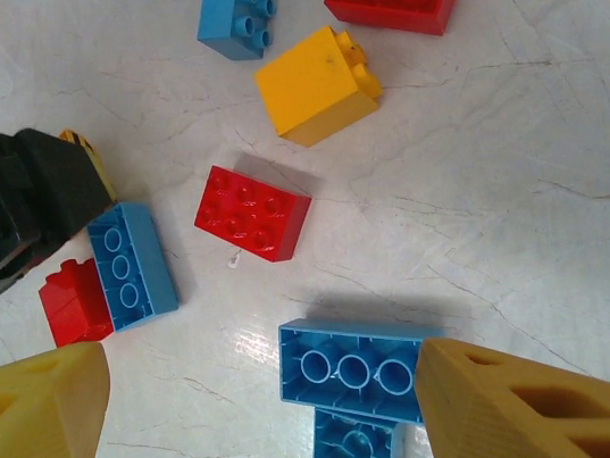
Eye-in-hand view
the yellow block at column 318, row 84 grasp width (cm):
4.4
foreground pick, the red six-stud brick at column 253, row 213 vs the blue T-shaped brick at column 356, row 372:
blue T-shaped brick
